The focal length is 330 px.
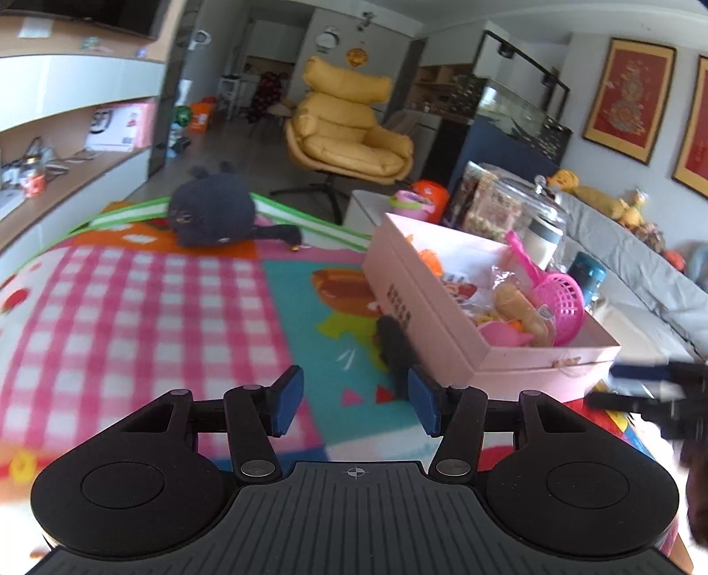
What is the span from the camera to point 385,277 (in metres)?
0.296

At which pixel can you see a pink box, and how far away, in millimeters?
(442, 336), 202 millimeters

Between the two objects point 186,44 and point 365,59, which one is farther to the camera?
point 365,59

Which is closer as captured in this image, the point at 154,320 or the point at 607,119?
the point at 154,320

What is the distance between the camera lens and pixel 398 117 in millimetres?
4133

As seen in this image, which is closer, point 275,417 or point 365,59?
point 275,417

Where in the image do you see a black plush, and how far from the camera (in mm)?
[212,216], 267 mm

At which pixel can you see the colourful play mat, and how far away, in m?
(146,309), 0.198 m

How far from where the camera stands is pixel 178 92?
184.1cm

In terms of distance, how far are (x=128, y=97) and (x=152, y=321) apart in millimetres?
1577

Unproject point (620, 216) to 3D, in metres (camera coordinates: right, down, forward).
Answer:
(1.729, -0.486, 1.597)

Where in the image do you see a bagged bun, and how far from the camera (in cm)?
(519, 309), 27.2 cm

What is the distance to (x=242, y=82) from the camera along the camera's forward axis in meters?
4.187

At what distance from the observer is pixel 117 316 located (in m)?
0.181

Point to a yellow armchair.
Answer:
(349, 133)

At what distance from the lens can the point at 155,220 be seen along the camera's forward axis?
30.2 centimetres

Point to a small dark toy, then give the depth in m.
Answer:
[393, 349], 0.234 m

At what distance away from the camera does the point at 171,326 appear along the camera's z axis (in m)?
0.197

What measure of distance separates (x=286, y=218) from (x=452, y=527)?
1.314 ft

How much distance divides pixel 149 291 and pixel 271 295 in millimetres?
100

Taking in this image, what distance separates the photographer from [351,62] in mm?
4360

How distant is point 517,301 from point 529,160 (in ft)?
7.851

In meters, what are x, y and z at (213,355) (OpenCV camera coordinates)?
(-0.088, 0.040, 0.192)
